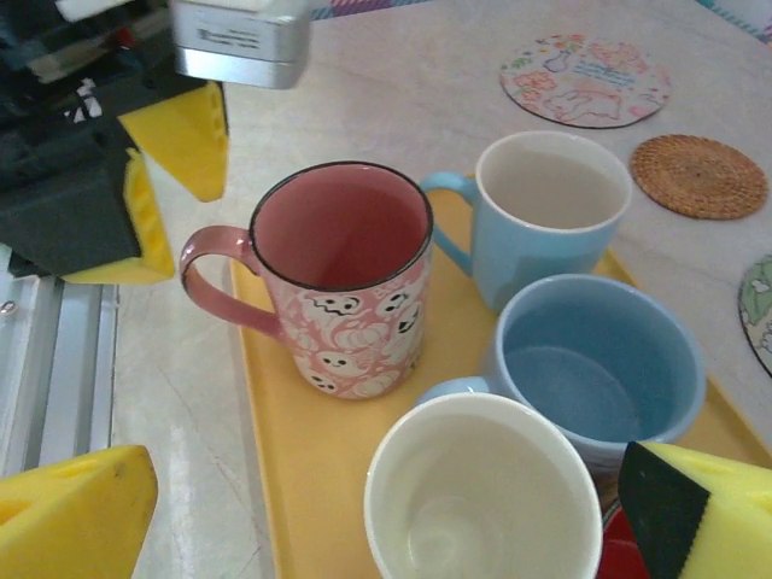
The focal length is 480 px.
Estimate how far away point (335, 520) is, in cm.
25.3
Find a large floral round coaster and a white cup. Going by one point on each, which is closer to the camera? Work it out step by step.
Large floral round coaster: at (574, 79), depth ≈ 50.0 cm
White cup: at (480, 493), depth ≈ 23.7 cm
Comparison: 23.7 < 50.0
Closer to the camera: white cup
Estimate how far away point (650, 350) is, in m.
0.239
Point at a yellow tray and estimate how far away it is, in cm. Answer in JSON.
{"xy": [317, 439], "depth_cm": 28.0}
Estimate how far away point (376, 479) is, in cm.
17.2
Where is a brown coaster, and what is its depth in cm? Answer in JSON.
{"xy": [701, 177], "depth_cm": 40.0}
